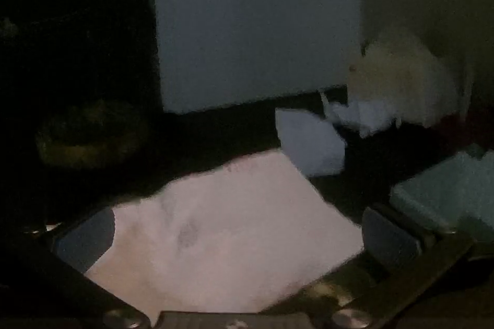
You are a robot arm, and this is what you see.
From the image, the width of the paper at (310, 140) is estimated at 7.0 cm.
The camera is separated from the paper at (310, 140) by 40.5 cm.
